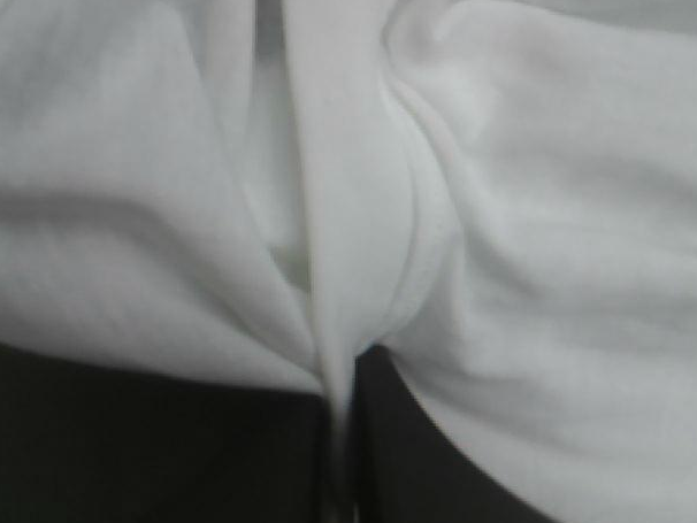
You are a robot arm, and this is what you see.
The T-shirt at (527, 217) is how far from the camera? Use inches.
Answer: 4.1 in
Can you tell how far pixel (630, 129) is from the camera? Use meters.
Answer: 0.098 m
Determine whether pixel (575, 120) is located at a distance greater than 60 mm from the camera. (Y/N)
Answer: Y
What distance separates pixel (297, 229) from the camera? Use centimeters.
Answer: 10.0 cm
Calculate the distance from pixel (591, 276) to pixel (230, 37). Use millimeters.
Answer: 76 mm
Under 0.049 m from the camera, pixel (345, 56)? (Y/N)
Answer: N
